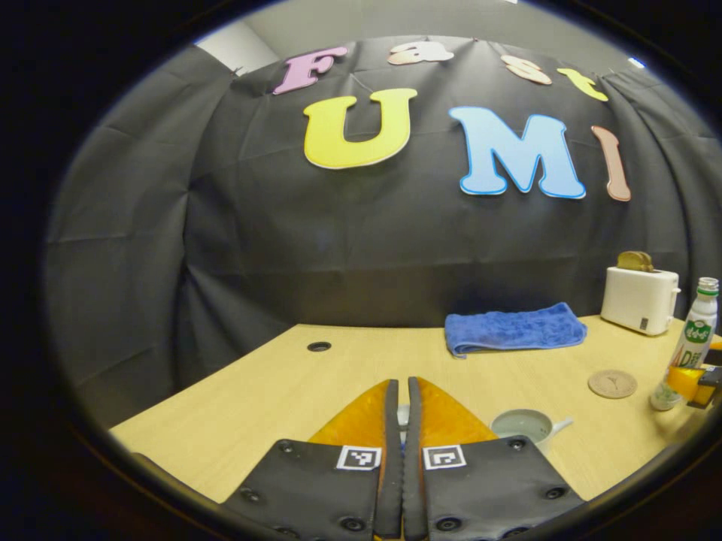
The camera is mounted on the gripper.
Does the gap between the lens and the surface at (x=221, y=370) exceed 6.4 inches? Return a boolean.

true

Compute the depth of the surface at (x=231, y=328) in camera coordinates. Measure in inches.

Estimated at 27.9 inches.

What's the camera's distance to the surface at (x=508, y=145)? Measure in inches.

The surface at (x=508, y=145) sits about 18.7 inches away.

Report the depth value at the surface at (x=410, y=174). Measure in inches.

22.2 inches, roughly.

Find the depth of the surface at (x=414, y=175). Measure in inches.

That's 22.1 inches.

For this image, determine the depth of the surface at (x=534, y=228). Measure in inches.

I'd estimate 19.4 inches.

